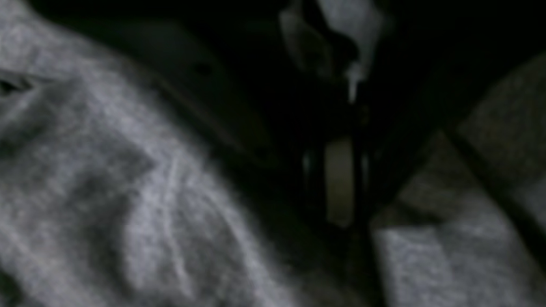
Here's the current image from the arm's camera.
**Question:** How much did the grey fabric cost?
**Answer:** I can't tell the fabric's price from a photo.

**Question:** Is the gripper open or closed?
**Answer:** I can't tell, because the picture is too dark and blurry to make out the gripper clearly.

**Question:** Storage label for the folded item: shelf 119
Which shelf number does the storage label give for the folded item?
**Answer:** The label gives shelf 119.

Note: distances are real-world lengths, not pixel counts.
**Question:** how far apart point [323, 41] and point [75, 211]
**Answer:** approximately 3.9 inches

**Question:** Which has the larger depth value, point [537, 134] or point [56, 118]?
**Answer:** point [56, 118]

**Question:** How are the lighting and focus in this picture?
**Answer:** Dark and blurry.

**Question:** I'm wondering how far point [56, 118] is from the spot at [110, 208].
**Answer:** approximately 1.5 inches

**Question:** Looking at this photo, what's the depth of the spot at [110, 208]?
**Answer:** approximately 5.0 inches

